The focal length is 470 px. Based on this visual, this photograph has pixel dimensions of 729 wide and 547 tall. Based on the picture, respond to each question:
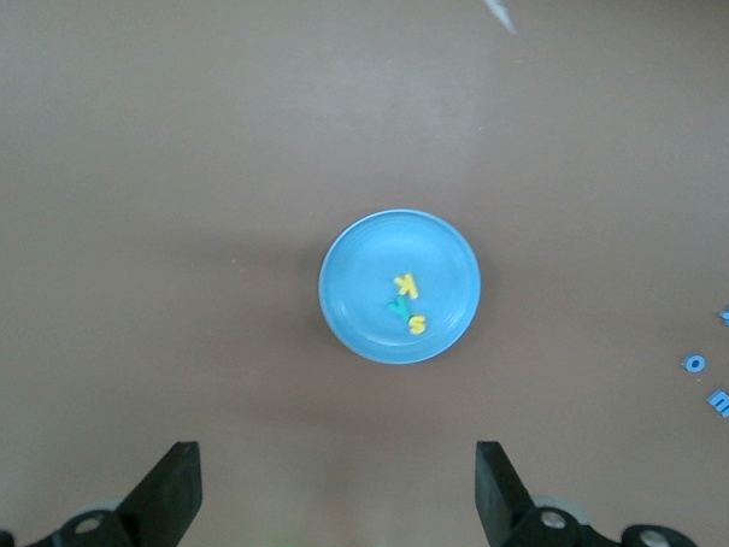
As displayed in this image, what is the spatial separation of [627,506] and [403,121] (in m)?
0.638

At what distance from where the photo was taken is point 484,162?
1.864 feet

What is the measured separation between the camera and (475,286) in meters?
0.577

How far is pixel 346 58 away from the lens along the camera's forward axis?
54.2 centimetres

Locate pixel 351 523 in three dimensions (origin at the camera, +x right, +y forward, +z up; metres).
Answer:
(-0.019, 0.682, -0.368)

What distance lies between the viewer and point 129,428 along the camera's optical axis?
0.649 meters

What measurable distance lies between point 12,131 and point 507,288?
2.094 feet

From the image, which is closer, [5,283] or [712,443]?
[5,283]

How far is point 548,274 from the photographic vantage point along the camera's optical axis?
0.599 meters

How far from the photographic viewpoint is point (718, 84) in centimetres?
54.7

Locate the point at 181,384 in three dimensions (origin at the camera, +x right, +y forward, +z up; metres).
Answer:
(-0.249, 0.634, -0.151)

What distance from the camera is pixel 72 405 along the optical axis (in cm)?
64.1

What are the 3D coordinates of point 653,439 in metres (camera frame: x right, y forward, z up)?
(0.411, 0.652, -0.235)

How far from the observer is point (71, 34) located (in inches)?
21.11

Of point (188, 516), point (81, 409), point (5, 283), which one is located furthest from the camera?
point (81, 409)

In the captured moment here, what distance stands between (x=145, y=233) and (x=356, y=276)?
27.1 cm

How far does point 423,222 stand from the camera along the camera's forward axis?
57.2 centimetres

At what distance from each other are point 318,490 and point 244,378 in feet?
0.657

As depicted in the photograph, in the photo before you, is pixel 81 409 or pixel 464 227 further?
pixel 81 409

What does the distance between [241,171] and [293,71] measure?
13.3 cm

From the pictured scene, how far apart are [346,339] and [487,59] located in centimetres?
37.6

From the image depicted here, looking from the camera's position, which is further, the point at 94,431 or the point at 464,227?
the point at 94,431

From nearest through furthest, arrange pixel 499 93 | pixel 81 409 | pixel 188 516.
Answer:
pixel 188 516, pixel 499 93, pixel 81 409
